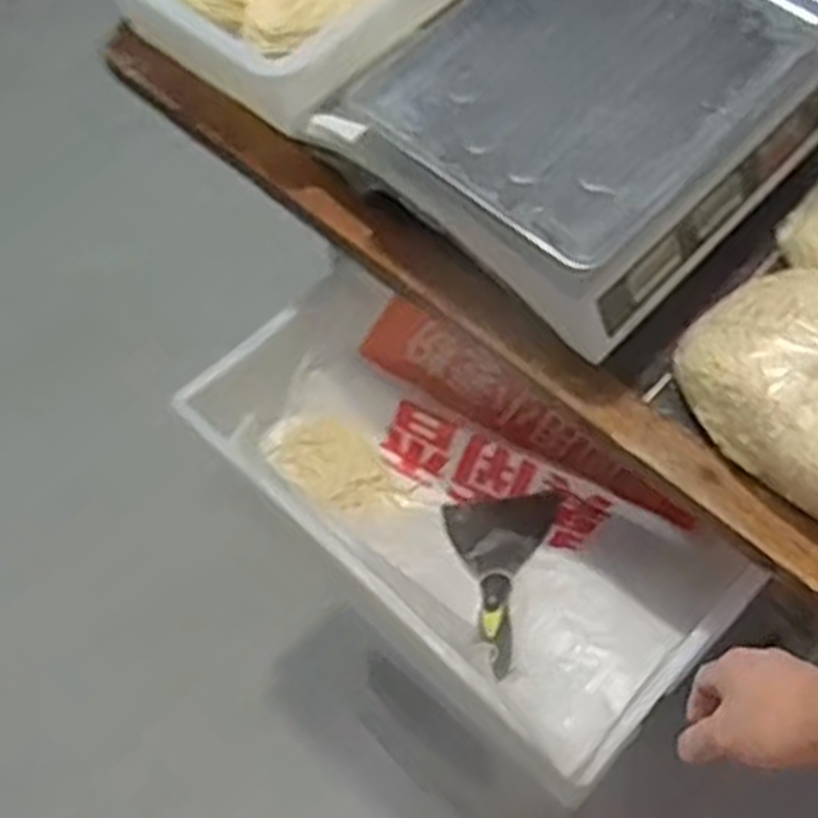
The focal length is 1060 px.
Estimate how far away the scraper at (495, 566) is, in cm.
96.3
